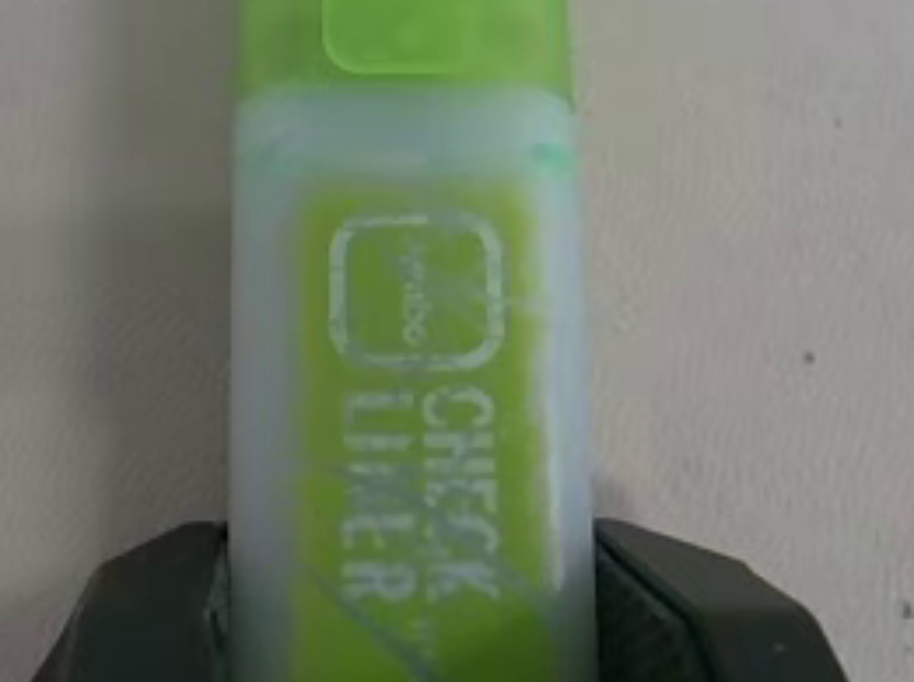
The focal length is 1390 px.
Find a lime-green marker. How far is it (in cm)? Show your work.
Location: (421, 487)
Edge pixels: (232, 498), (586, 498)
Apparent size = 586 - 232 = 354 px
Physical size ≈ 2.3 cm
Depth = focal length × physical size / apparent size = 1390 × 2.3 / 354 = 9.0 cm
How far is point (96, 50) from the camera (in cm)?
11.4
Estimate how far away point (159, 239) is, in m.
0.108
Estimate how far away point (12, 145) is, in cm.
11.3
